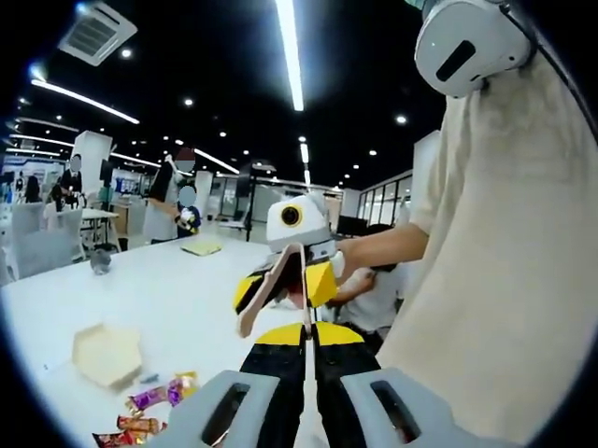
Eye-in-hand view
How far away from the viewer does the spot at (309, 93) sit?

8.2 feet or so.

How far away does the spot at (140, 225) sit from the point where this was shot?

I'd say 10.5 feet.

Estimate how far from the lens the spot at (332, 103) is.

Roughly 8.8 feet.

